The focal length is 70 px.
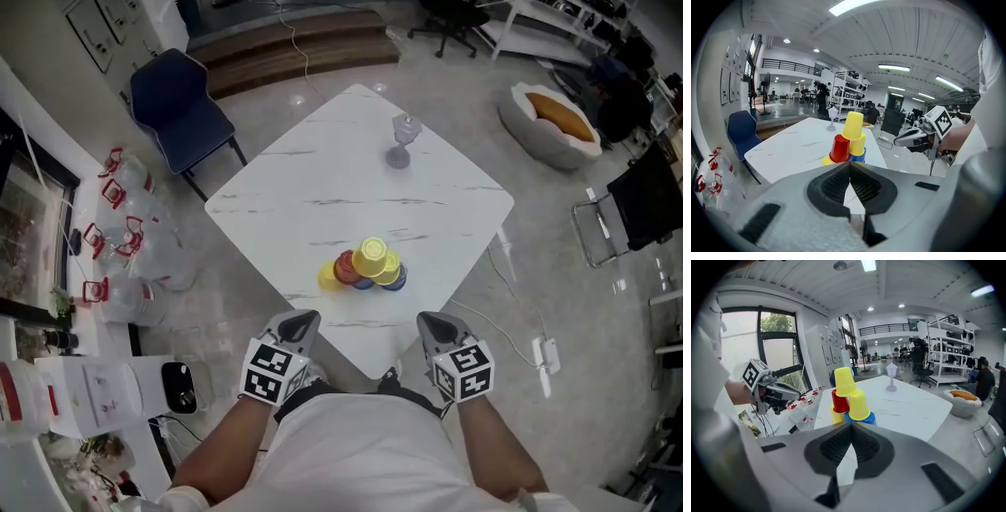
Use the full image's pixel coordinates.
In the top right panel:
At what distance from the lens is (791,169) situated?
0.225 meters

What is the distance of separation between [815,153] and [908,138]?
0.389m

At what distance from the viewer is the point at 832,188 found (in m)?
0.066

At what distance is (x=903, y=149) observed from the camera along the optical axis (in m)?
1.877

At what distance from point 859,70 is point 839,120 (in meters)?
2.971

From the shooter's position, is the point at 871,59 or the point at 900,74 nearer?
the point at 871,59

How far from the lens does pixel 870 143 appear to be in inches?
20.90

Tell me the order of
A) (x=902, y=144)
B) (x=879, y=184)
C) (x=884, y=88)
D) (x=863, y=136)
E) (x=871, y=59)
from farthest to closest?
1. (x=884, y=88)
2. (x=871, y=59)
3. (x=863, y=136)
4. (x=902, y=144)
5. (x=879, y=184)

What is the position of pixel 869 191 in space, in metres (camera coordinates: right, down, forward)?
(0.022, 0.071, 0.064)

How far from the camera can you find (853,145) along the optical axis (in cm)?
27.4

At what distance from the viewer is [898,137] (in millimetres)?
243

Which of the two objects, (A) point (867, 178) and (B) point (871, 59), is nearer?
(A) point (867, 178)

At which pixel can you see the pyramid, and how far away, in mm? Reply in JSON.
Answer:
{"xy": [847, 143], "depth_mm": 220}

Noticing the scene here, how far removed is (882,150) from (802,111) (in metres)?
3.419

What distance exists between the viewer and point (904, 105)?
455.8cm

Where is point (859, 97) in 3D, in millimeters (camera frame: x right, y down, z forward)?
(588, -1573, 3898)

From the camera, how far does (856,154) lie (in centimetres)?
27.5

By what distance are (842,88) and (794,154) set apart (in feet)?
8.927
